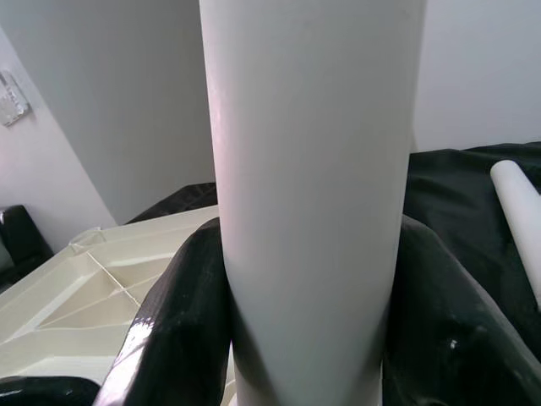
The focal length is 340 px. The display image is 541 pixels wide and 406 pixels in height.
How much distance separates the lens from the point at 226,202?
2.50 inches

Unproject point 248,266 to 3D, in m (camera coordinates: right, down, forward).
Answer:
(-0.004, 0.012, 0.062)

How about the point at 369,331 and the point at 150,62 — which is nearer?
the point at 369,331

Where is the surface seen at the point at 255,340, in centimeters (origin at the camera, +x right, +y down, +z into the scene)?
(-0.3, 2.7, 6.6)

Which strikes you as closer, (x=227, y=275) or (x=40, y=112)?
(x=227, y=275)

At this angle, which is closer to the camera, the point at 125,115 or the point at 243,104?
the point at 243,104

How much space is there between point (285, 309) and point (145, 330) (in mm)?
24

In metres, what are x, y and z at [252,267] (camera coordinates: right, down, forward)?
(-0.003, 0.012, 0.061)

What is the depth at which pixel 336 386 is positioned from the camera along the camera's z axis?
0.215ft

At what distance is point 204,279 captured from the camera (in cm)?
6.3

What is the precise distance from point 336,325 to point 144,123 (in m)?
0.86

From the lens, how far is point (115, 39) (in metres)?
0.81

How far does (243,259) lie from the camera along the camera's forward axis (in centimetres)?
6.2

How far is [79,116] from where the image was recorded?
2.902ft

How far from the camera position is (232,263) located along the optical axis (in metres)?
0.07

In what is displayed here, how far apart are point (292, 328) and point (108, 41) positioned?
0.93m

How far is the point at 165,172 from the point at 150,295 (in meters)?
0.83

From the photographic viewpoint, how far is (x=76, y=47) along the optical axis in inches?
32.69

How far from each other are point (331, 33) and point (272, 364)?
0.194ft

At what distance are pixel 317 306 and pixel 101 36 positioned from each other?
0.94 m

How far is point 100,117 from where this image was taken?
864 mm
